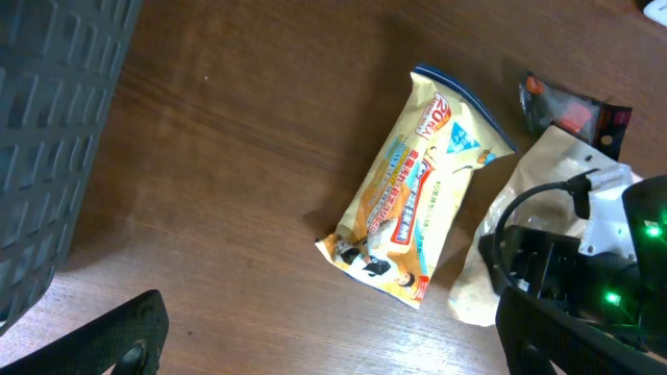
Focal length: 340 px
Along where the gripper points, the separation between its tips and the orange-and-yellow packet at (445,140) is 8.8 inches.
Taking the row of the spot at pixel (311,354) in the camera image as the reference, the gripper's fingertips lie above it.
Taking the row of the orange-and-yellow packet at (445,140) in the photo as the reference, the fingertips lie below it.
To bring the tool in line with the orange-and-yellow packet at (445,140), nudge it right.
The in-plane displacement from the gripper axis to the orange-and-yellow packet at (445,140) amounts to 4.0 inches right and 0.9 inches down.
